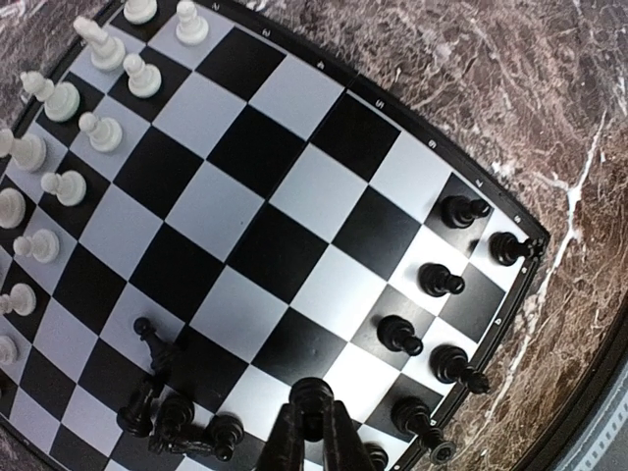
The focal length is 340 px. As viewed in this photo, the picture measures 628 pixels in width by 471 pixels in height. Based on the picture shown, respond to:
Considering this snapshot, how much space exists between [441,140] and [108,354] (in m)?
0.188

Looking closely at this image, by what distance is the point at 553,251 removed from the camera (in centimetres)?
17.8

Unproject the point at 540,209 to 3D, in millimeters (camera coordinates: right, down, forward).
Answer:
(148, -17, 177)

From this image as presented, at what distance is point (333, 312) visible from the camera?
0.144m

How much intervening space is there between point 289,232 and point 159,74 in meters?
0.095

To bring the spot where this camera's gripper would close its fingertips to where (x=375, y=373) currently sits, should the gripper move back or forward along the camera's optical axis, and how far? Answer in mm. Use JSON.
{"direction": "forward", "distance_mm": 54}

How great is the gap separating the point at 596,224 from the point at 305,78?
0.227 m

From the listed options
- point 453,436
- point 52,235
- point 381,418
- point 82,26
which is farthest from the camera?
point 453,436

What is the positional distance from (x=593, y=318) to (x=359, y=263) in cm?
20.3

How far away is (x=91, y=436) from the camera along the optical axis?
0.129m

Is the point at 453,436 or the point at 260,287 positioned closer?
the point at 260,287

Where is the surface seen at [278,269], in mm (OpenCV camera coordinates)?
(-12, 14, 141)

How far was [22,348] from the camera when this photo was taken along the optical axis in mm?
125

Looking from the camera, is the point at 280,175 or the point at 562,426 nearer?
the point at 280,175

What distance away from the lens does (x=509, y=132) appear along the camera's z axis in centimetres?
17.4

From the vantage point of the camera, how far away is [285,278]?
0.464 ft

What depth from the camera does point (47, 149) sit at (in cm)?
12.8

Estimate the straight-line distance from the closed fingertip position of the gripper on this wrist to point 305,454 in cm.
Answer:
7.2

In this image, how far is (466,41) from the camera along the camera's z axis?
17.2cm

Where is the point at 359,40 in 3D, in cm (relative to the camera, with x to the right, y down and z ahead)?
(3.0, -10.9, 16.4)

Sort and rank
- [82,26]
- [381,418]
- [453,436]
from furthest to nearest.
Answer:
[453,436]
[381,418]
[82,26]

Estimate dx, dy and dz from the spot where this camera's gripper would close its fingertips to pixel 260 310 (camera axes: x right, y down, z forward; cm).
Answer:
(-2.2, -2.3, 4.8)

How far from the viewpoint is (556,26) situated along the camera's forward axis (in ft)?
0.606

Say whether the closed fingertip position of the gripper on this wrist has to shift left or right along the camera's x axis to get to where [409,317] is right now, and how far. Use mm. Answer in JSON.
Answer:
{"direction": "right", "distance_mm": 46}

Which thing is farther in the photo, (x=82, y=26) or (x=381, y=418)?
(x=381, y=418)

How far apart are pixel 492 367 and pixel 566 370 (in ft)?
0.263

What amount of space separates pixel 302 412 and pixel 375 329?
0.067 meters
